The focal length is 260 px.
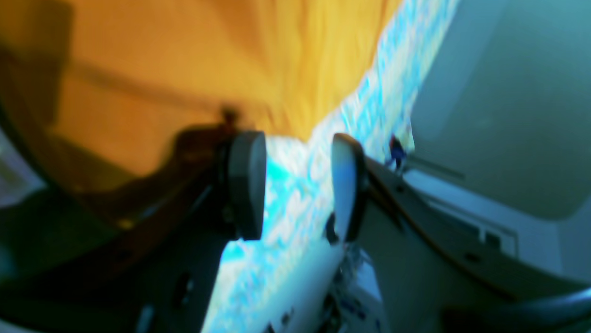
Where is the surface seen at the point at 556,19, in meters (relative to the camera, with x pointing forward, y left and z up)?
(0.504, -0.518, 0.291)

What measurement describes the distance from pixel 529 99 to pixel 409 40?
1.337 feet

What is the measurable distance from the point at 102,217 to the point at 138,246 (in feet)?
0.162

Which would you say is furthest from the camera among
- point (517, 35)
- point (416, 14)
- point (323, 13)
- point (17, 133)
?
point (517, 35)

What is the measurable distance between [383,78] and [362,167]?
0.316m

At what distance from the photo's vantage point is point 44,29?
6.8 centimetres

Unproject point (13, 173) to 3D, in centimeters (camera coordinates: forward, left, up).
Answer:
(7.6, 8.5, -0.2)

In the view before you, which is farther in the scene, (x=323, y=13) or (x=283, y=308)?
(x=283, y=308)

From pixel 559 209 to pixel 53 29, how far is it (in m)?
0.938

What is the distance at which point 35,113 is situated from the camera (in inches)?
2.92

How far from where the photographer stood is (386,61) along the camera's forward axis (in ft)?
1.100

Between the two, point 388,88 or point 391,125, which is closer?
point 388,88

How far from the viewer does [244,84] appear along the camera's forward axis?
0.446 ft

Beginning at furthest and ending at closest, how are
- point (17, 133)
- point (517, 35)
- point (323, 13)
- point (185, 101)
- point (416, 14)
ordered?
point (517, 35) > point (416, 14) > point (323, 13) > point (185, 101) > point (17, 133)

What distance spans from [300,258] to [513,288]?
1.248ft

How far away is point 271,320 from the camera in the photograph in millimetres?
423

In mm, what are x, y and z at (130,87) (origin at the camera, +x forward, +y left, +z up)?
(92, 59, 28)

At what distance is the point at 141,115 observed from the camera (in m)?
0.099

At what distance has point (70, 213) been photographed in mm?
85

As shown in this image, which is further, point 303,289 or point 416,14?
point 303,289

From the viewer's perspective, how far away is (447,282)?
0.055m

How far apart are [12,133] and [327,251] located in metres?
0.588

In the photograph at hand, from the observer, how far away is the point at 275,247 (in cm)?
28.5
